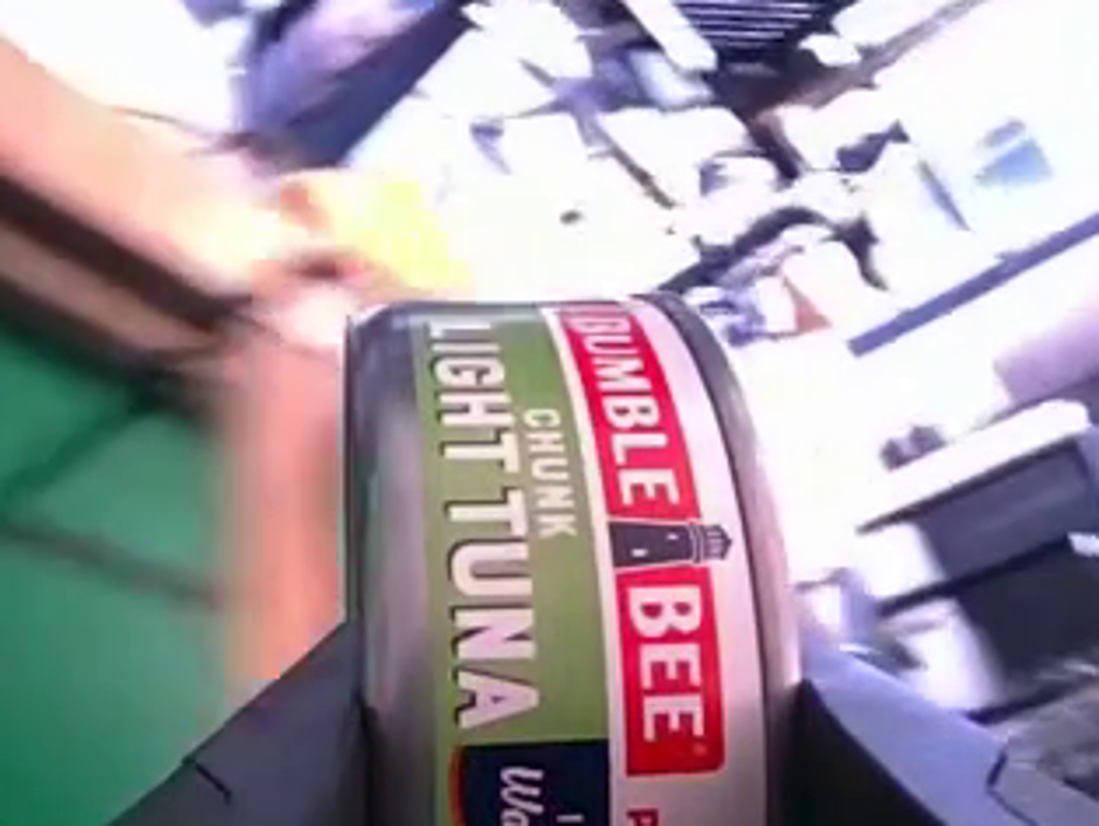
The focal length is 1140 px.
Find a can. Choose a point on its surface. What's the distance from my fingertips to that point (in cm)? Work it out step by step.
Where the fingertips would meet: pixel (581, 662), depth ~ 10.9 cm
Can: pixel (568, 586), depth ~ 8.3 cm
Forward = object depth - fingertip depth = 8.3 - 10.9 = -2.6 cm
Right of the fingertips ~ -0.3 cm
Down from the fingertips ~ -1.0 cm
Straight-line distance = sqrt(forward**2 + right**2 + down**2) = sqrt((-2.6)**2 + (-0.3)**2 + (-1.0)**2) = 2.8 cm
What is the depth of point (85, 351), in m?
0.490
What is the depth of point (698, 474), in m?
0.088
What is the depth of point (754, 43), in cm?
217.8
